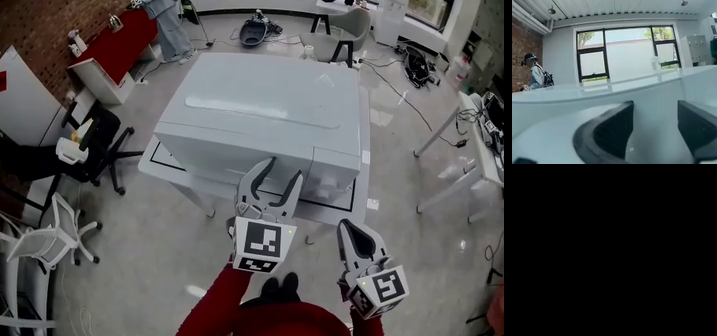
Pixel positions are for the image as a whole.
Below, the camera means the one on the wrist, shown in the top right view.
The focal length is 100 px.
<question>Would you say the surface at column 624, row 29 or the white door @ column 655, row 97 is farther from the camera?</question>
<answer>the surface at column 624, row 29</answer>
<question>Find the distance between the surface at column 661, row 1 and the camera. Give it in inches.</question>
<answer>~79.2in</answer>
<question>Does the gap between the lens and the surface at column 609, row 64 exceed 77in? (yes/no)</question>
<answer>yes</answer>
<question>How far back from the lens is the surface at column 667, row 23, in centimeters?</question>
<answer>~285.7cm</answer>
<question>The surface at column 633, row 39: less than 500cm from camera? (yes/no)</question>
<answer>yes</answer>
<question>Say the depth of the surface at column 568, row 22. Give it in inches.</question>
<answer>~113.7in</answer>
